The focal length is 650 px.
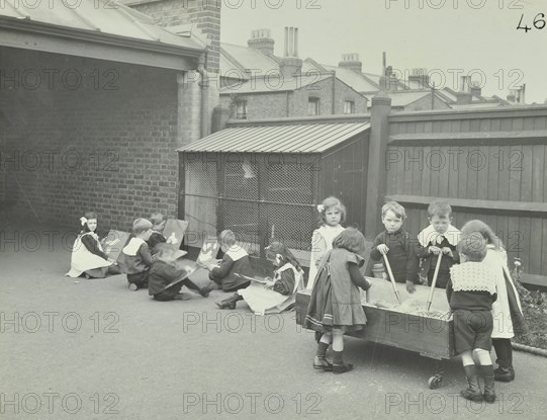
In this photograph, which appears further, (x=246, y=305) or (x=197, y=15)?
(x=197, y=15)

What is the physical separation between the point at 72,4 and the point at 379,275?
7.96 metres

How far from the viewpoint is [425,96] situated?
136 feet

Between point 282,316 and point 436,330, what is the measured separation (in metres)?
2.73

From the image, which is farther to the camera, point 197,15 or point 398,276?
point 197,15

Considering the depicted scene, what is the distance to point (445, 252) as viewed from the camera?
5.97 metres

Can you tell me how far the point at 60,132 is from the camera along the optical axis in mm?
14643

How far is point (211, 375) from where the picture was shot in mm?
5649

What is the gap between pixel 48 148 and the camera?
49.5 ft

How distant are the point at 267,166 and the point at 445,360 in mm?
4244

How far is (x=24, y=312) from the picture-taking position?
25.6ft

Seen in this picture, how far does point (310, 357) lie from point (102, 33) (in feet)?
22.5

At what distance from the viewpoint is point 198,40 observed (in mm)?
11912

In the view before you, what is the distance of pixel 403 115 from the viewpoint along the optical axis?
29.2 ft

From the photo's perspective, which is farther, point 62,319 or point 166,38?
point 166,38

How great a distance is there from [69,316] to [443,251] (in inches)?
173

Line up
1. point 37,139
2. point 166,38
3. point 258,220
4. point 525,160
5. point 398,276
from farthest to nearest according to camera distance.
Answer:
point 37,139, point 166,38, point 258,220, point 525,160, point 398,276

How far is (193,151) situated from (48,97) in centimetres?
614

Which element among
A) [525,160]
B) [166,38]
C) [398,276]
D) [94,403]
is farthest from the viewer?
[166,38]

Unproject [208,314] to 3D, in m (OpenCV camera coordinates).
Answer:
(-0.77, 1.23, 7.71)

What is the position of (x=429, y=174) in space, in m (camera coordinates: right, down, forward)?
(2.07, -0.47, 8.64)

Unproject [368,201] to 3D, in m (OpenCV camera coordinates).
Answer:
(1.34, -0.11, 9.14)

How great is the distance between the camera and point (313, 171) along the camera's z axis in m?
8.62
